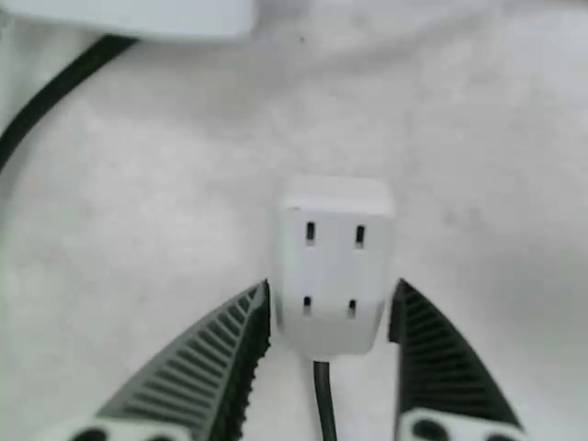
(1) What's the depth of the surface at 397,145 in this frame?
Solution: 11.6 centimeters
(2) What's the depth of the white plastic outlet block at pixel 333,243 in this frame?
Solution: 10.0 centimeters
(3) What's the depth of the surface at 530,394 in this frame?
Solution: 14.4 centimeters
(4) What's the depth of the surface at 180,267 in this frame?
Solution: 13.1 centimeters
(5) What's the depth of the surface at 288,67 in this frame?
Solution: 11.0 centimeters
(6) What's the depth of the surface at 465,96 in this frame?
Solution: 11.1 centimeters
